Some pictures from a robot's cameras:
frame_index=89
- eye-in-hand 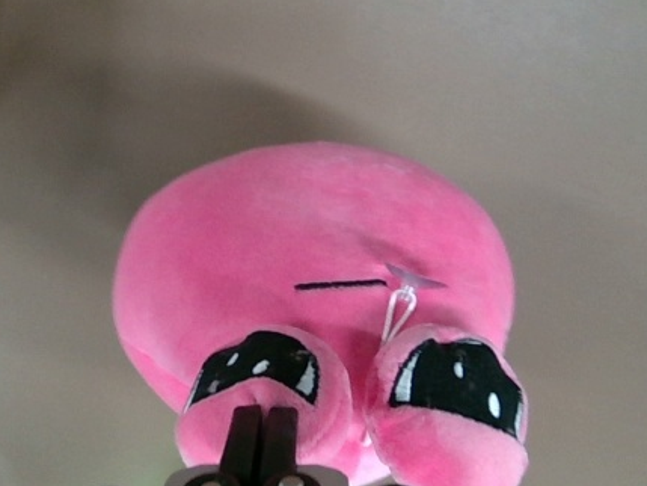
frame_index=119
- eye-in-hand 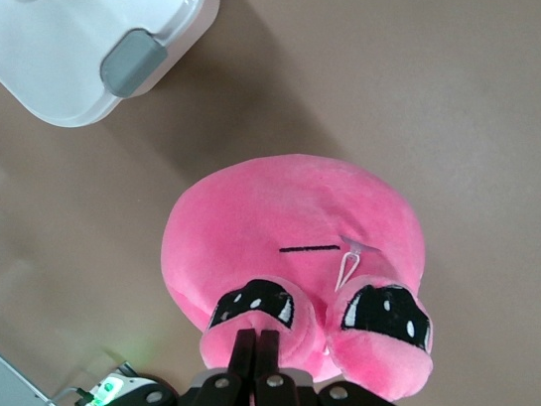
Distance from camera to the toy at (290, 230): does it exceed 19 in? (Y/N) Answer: N
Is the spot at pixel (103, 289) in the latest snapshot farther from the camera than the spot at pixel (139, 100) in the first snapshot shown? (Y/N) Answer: Y
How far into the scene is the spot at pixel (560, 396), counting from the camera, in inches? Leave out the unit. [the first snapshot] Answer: 23.5
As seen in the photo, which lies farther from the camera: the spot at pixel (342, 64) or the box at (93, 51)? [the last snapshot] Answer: spot at pixel (342, 64)
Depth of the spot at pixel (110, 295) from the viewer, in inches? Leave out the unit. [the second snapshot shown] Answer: 25.3
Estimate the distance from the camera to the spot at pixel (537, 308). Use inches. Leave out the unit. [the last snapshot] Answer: 20.4
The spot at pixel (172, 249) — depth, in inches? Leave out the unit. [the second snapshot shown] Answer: 9.1
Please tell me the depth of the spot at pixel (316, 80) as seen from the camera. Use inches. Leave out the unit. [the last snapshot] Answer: 19.0
